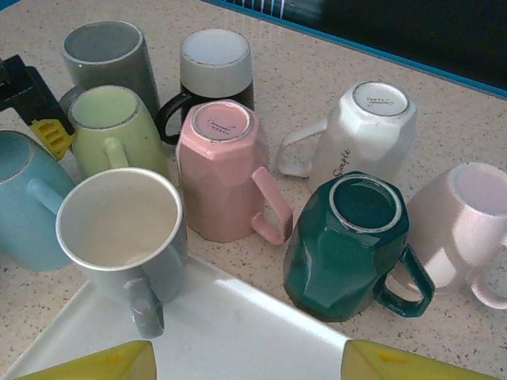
Input: Taking the top-left corner as the origin, which would have the maximum y pixel coordinate, the pink mug at (221, 148) or the green mug at (348, 239)?
(1) the green mug
(2) the pink mug
Output: (1) the green mug
Input: If a sheet slid horizontally across the camera's lens and covered the green mug at (348, 239) before the pink mug at (221, 148), which side did it come in from, right or left?
(1) right
(2) left
Output: (1) right
Input: If this photo were rotated a quarter turn clockwise, would the white mug at (464, 214) end up below or above the pink mug at (221, 148)?
(1) above
(2) below
Output: (2) below
Input: Which side of the white mug at (464, 214), left or right as the camera sees it, would you poke so that it slides closer to the green mug at (348, 239)?
(1) left
(2) right
Output: (2) right
